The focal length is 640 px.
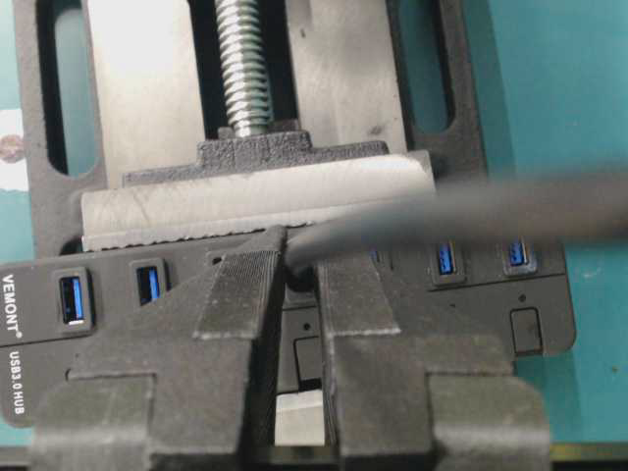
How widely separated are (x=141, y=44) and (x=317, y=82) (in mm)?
56

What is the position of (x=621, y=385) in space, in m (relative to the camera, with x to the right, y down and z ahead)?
(0.114, 0.052, 0.234)

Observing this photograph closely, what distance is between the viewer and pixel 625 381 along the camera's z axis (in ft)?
0.768

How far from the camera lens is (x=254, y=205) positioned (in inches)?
6.89

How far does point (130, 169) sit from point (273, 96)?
5.7 cm

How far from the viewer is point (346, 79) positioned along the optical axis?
0.662 feet

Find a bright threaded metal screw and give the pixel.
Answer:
[242,64]

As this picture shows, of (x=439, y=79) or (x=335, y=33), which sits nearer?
(x=335, y=33)

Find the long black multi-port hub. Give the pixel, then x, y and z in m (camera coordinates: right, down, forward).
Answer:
[59,335], at (-0.066, 0.024, 0.168)

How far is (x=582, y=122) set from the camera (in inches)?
9.29

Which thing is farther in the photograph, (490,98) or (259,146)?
(490,98)

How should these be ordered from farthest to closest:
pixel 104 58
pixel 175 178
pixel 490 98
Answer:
1. pixel 490 98
2. pixel 104 58
3. pixel 175 178

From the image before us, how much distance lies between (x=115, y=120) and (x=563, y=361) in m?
0.177

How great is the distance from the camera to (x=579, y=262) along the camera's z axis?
9.23 inches

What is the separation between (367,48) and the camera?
0.665 ft

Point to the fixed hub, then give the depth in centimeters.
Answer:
(89,325), 16.9 centimeters

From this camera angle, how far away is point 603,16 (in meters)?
0.238

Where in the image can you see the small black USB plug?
[296,270]

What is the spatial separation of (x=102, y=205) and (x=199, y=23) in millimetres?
74

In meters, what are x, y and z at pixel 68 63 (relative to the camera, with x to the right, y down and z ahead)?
(-0.087, -0.064, 0.228)

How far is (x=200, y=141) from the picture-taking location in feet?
0.595
